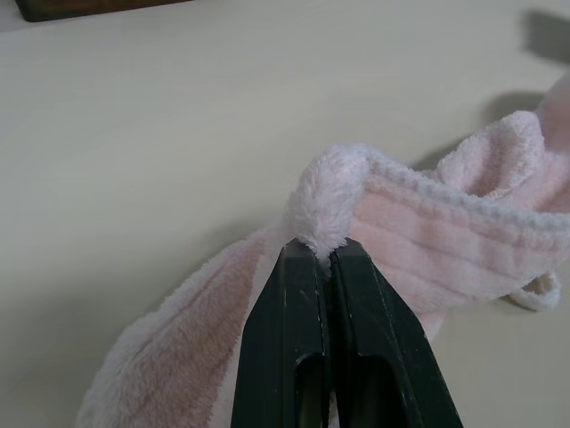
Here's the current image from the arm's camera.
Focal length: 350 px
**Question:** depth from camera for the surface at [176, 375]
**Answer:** The depth is 0.112 m.

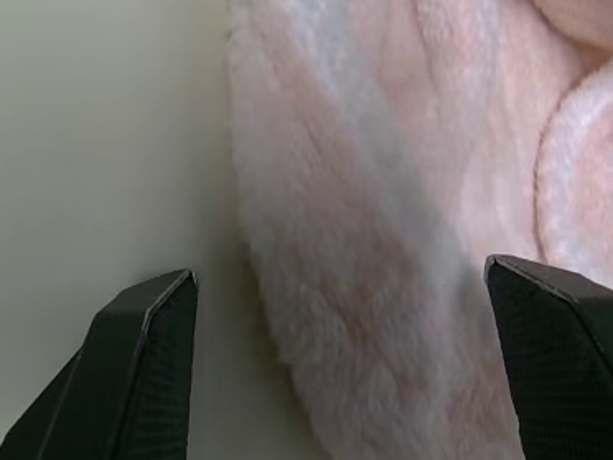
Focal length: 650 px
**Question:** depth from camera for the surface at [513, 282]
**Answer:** The depth is 0.089 m.

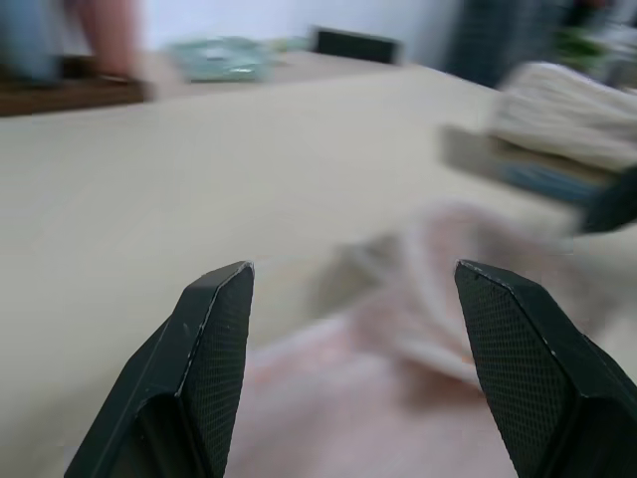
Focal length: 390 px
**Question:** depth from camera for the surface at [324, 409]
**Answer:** The depth is 0.159 m.

